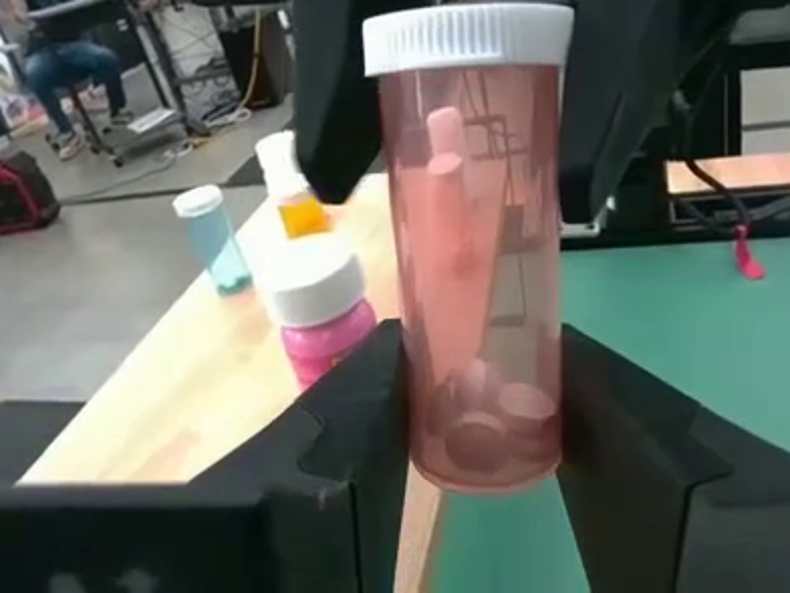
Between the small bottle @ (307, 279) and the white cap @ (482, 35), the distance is 16.4cm.
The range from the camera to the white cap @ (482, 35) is 7.9cm.
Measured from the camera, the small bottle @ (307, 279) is 23.1cm away.
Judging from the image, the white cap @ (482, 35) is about 2.7cm long.
